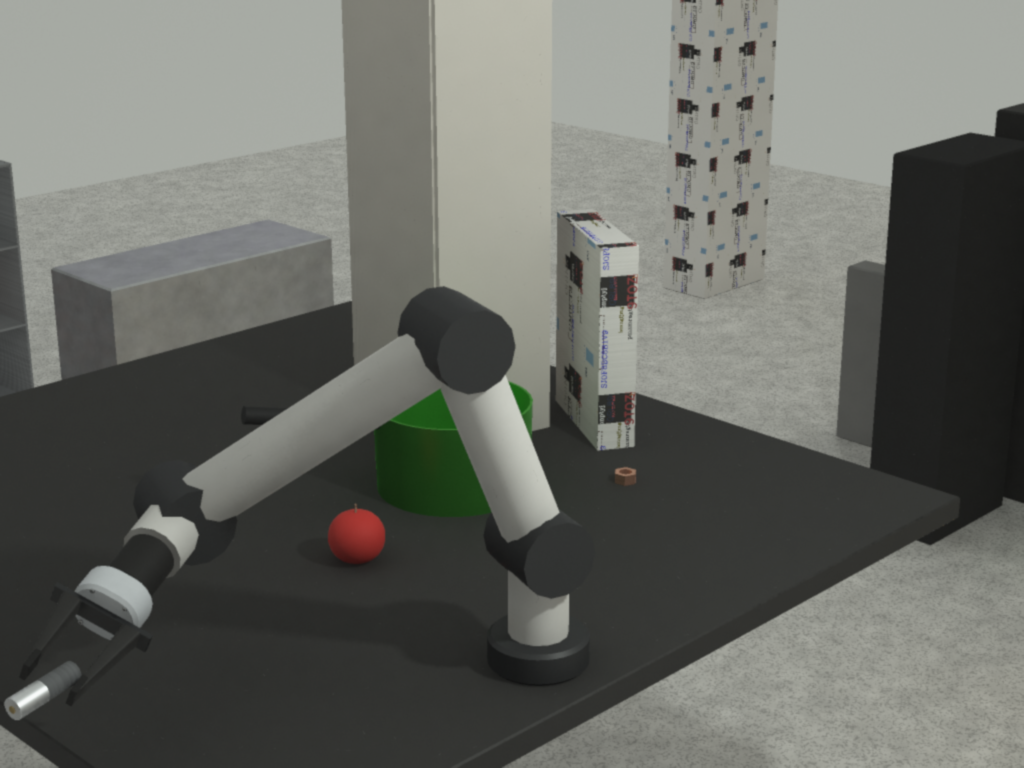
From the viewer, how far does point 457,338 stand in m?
1.56

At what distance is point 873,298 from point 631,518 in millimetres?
2277

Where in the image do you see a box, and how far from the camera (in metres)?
[596,327], 2.259 metres

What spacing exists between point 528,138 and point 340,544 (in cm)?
60.9

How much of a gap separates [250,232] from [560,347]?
1449mm

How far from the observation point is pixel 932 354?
12.058 feet

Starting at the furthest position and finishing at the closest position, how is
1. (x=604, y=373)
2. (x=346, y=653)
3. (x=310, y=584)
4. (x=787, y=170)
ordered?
(x=787, y=170)
(x=604, y=373)
(x=310, y=584)
(x=346, y=653)

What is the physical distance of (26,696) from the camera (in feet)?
4.88

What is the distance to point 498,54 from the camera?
7.122ft

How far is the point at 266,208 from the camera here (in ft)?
21.80

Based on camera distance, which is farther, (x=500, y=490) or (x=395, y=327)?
(x=395, y=327)

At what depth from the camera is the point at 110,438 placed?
7.711ft

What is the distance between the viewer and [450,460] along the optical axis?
207.8 centimetres

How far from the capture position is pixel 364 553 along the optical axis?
6.424ft

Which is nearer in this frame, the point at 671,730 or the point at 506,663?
the point at 506,663

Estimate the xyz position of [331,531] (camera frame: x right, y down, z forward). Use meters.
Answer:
(-0.205, 0.168, 1.966)

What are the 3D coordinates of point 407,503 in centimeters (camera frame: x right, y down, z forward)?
(-12.8, 14.6, 211.8)

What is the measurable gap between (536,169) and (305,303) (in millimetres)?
1497
